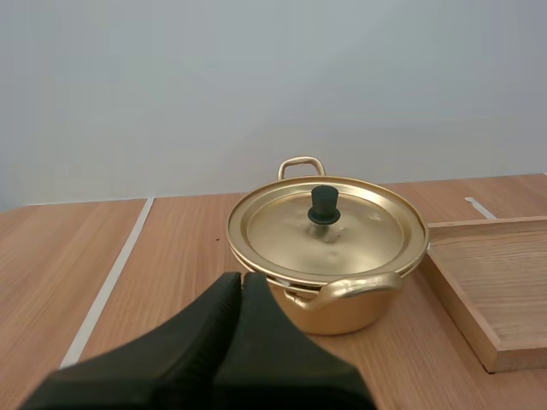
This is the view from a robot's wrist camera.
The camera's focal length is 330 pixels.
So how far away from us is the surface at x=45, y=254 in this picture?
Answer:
Roughly 37.6 centimetres from the viewpoint.
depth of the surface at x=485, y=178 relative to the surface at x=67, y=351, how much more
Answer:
24.7 centimetres.
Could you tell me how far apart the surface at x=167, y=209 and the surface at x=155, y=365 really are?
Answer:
Roughly 42.4 centimetres in a straight line.
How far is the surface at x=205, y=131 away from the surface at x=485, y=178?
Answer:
Close to 42.7 centimetres.
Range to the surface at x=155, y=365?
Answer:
Roughly 5.7 centimetres.
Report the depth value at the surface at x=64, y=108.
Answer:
I'd estimate 41.7 centimetres.
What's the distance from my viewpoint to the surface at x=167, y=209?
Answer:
45.9 centimetres from the camera.
